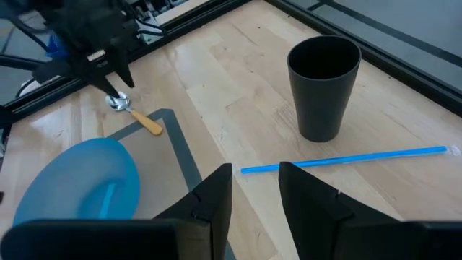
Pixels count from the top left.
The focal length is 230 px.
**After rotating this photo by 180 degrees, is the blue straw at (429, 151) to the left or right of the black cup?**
Left

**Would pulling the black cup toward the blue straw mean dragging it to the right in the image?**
Yes

